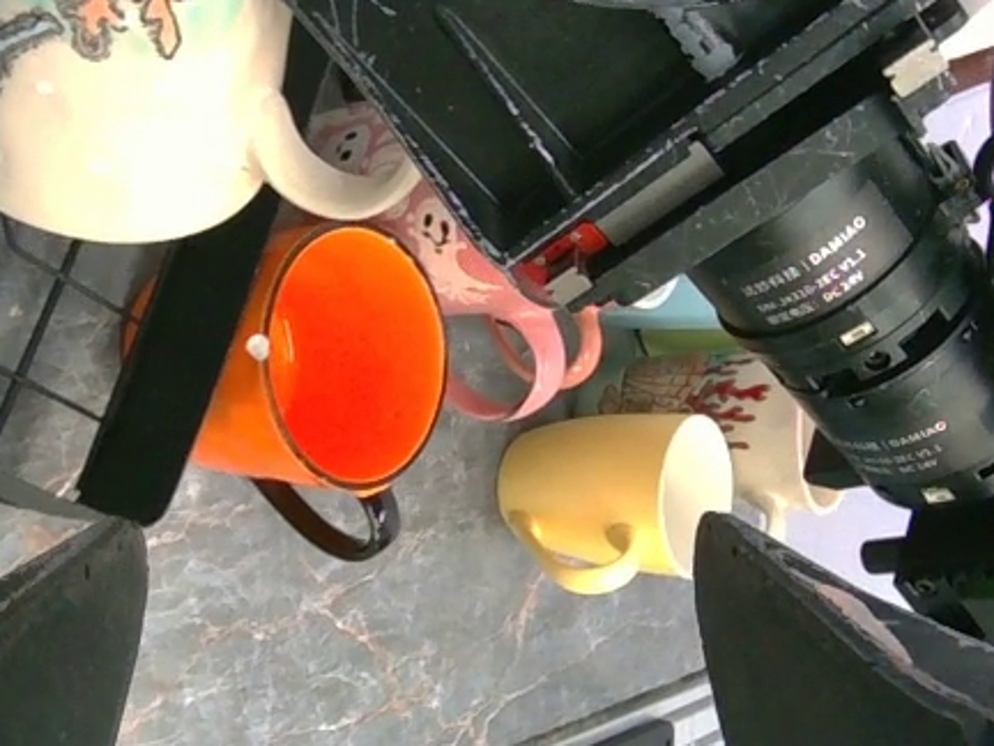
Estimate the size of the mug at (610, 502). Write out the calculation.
Actual size ~ 11.9 cm
Edge pixels: (507, 522), (730, 479)
Size in pixels = sqrt((730 - 507)**2 + (522 - 479)**2) = 227 px
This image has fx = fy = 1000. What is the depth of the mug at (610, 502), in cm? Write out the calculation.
Distance from the camera = focal length * actual size / size in pixels = 1000 * 11.9 / 227 = 52.4 cm
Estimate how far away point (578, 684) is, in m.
0.61
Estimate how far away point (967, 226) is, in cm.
24.6
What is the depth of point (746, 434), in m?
0.51
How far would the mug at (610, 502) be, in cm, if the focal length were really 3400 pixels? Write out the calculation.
Distance from the camera = focal length * actual size / size in pixels = 3400 * 11.9 / 227 = 178.2 cm
